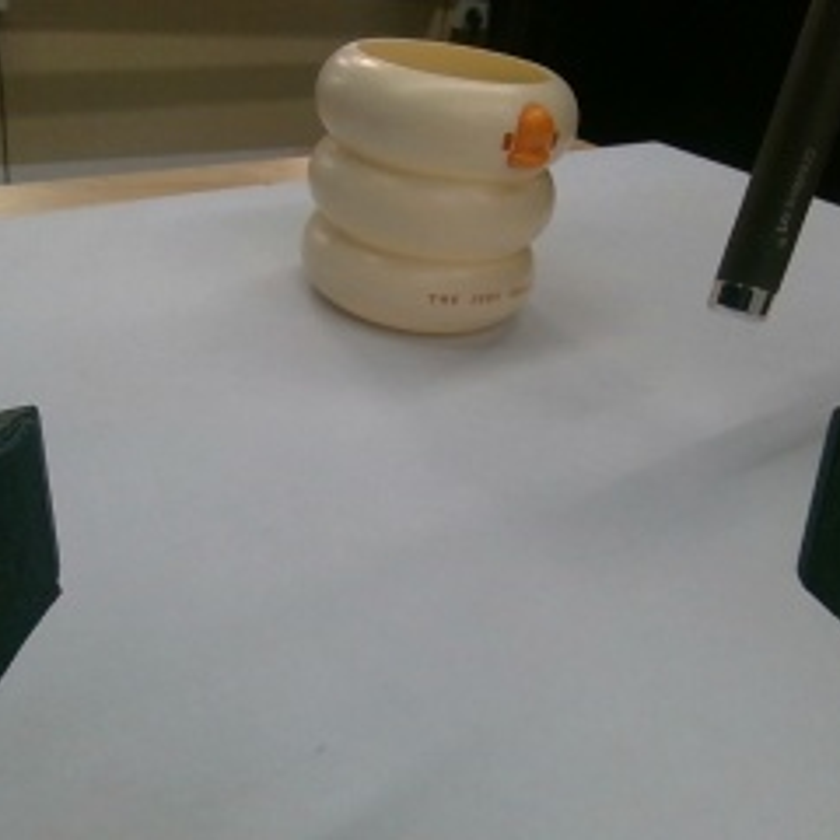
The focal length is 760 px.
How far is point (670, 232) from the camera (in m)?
0.449
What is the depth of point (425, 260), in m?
0.292
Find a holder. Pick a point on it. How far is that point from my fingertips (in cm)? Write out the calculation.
Where the fingertips would meet: pixel (415, 463), depth: about 11.2 cm
Holder: pixel (439, 187), depth: about 27.7 cm
Ahead = object depth - fingertip depth = 27.7 - 11.2 = 16.5 cm
Right of the fingertips: about 2.4 cm
Down from the fingertips: about -9.1 cm
Distance = sqrt(ahead^2 + right^2 + down^2) = sqrt(16.5^2 + 2.4^2 + (-9.1)^2) = 19.0 cm
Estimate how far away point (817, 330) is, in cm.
36.1
